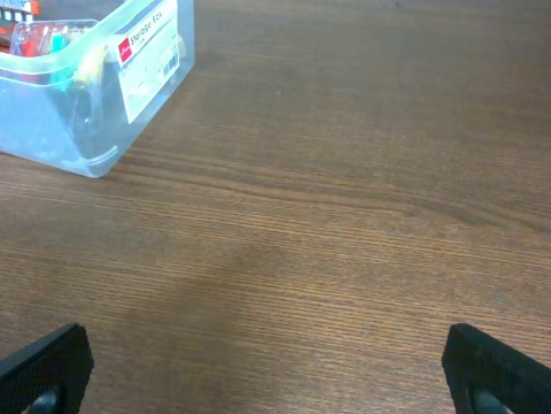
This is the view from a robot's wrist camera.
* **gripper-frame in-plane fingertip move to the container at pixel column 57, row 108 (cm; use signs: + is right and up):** (-11.3, 3.5)
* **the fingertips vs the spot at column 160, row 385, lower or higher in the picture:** higher
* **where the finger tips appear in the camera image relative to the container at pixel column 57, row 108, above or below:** below
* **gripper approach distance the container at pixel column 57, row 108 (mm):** 133
